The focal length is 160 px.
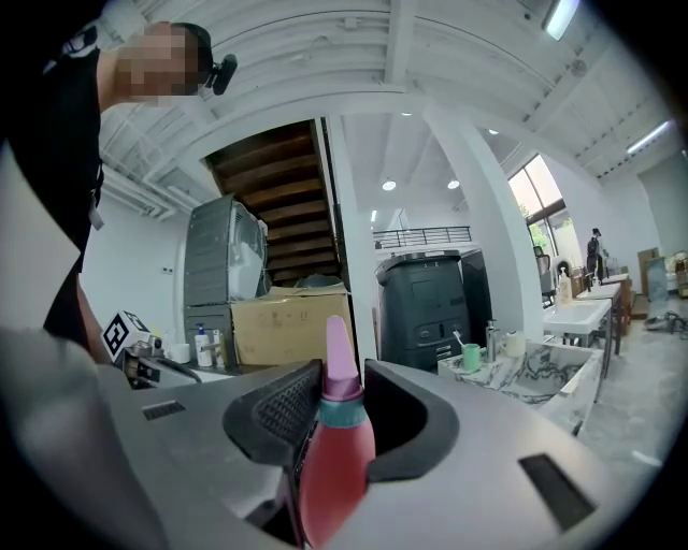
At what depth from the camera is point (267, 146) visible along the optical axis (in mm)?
1299

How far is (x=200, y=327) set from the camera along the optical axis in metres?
0.597

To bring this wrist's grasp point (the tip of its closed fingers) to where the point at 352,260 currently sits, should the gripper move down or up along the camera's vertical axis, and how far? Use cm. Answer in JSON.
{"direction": "up", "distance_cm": 14.7}

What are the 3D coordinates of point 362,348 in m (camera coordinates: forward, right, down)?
(0.792, 0.095, 0.363)

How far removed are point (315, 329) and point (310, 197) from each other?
1.720 metres

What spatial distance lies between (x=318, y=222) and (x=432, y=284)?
166.2 centimetres

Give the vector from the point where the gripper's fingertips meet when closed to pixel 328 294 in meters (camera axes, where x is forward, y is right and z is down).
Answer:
(0.512, -0.054, 0.012)

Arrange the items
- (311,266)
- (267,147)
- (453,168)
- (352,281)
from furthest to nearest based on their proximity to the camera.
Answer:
(311,266) > (267,147) > (453,168) > (352,281)

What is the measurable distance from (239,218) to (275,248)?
1235mm

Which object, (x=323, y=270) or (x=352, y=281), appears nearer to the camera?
(x=352, y=281)

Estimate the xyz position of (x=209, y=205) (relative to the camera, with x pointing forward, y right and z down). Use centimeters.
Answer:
(102.8, -109.4, -58.7)

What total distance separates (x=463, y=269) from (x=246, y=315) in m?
1.467

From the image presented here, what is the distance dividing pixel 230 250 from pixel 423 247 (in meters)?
5.664

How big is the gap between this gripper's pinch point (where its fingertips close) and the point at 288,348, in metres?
0.601

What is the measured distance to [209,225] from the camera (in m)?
1.004

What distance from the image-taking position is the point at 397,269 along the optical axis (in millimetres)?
973

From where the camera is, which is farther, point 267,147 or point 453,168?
point 267,147

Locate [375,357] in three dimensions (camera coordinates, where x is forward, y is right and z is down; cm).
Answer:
(78.2, 16.2, 40.9)

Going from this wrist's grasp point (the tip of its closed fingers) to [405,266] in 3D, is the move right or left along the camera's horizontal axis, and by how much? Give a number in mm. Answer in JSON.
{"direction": "right", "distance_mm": 382}

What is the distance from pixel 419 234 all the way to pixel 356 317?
18.701ft

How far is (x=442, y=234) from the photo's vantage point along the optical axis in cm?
544.8

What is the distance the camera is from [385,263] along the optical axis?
1.032 m

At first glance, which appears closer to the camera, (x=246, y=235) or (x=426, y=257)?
(x=426, y=257)

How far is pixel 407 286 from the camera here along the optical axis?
0.932 m

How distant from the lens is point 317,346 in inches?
24.13

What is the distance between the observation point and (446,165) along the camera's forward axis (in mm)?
3337

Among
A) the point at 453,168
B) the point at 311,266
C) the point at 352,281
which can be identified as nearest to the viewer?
the point at 352,281
